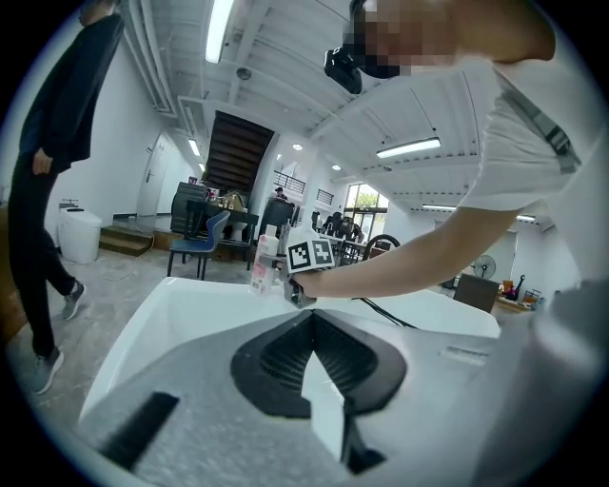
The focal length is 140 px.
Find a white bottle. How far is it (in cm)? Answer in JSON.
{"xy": [263, 274], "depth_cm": 40.7}
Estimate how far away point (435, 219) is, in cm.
445.9
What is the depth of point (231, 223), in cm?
240.0
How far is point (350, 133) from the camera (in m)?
2.420
